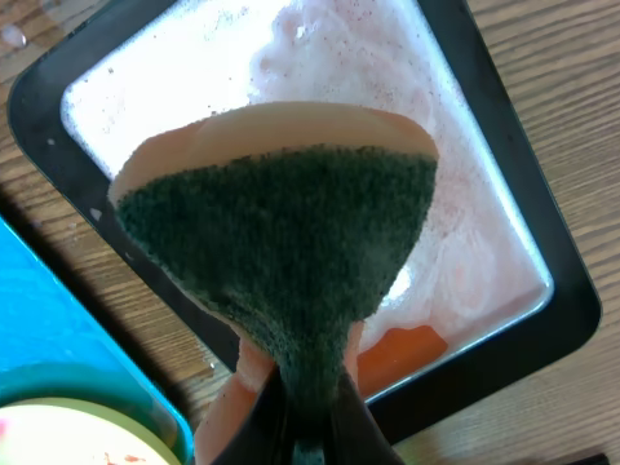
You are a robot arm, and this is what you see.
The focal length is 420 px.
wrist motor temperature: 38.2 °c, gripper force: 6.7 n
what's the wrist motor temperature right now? the wrist motor is at 38.2 °c.
I'd like the distance from the camera to the green-faced sponge @ column 284, row 246. Use a full sentence. The depth of the green-faced sponge @ column 284, row 246 is 6.7 centimeters.
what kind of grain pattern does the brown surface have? wood
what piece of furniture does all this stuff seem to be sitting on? table
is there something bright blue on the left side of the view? yes, there is
